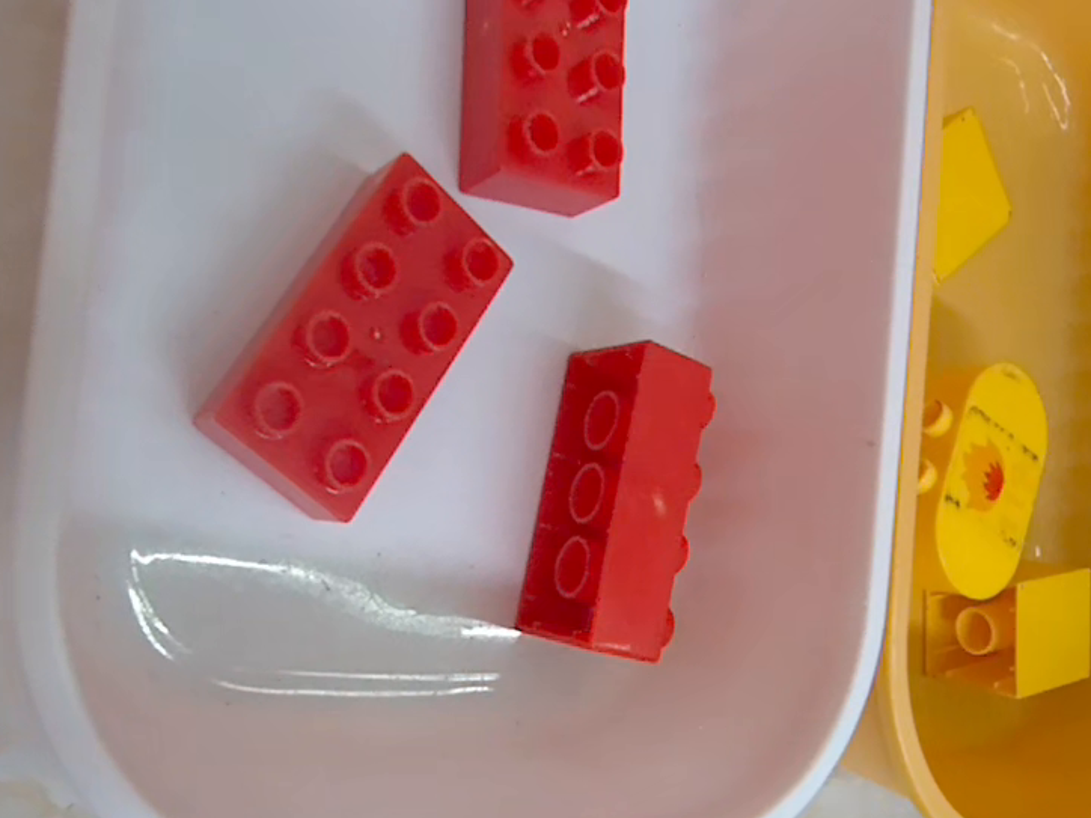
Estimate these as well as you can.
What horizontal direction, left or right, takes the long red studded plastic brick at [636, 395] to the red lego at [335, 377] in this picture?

left

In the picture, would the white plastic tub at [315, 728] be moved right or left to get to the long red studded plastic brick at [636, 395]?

right

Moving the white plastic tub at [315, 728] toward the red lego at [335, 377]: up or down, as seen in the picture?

up

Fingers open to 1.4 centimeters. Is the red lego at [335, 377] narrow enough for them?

nope

